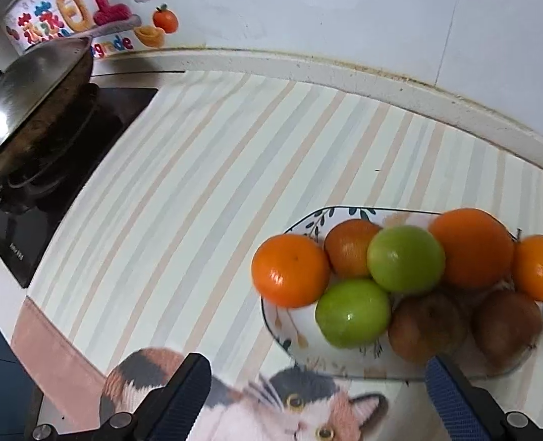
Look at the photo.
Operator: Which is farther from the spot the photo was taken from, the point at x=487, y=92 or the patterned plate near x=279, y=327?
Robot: The farther one is the point at x=487, y=92.
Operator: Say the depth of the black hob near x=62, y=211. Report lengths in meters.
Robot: Somewhere near 0.416 m.
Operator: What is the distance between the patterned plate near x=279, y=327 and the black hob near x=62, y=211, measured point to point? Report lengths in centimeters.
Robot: Around 39.8 cm.
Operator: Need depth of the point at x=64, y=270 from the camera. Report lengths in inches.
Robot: Roughly 14.3 in from the viewpoint.
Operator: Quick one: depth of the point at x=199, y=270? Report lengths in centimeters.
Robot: Roughly 32.2 cm from the viewpoint.
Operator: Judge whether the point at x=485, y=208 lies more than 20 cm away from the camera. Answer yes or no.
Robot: Yes.
